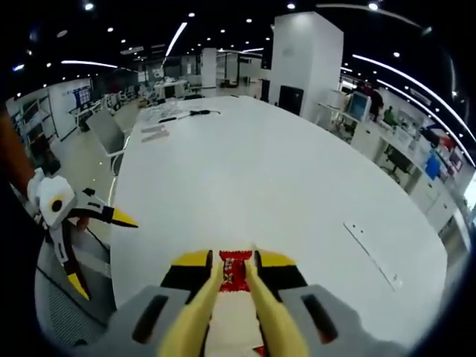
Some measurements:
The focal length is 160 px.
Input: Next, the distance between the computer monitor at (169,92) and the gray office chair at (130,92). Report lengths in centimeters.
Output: Around 229.4 centimetres
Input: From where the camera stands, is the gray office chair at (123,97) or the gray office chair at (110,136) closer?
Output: The gray office chair at (110,136)
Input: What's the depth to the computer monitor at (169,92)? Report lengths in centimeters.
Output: Around 422.8 centimetres
